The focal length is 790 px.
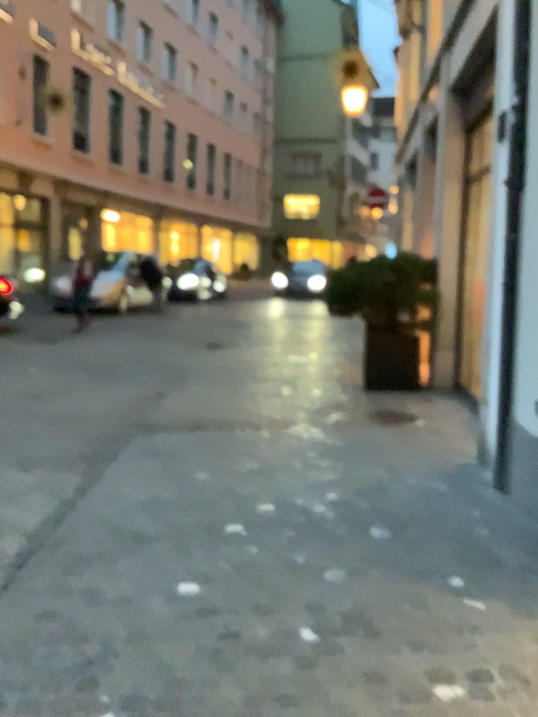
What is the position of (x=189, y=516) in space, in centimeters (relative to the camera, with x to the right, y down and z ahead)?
(-41, 81, 408)

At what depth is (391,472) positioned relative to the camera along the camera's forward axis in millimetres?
4915

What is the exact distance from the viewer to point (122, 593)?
313 centimetres

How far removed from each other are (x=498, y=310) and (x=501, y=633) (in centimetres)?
229

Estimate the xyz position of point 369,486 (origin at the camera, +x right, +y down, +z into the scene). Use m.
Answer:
(0.58, 0.74, 4.60)

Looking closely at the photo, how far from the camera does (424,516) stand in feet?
13.3

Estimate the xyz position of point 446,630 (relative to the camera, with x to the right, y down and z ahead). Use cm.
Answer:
(62, 95, 279)

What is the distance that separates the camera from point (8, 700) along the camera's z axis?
2393mm

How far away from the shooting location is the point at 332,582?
322 cm

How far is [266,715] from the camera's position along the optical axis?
2298mm

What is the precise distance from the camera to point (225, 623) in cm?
288

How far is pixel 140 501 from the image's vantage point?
434cm

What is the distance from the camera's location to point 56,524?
3.97 metres
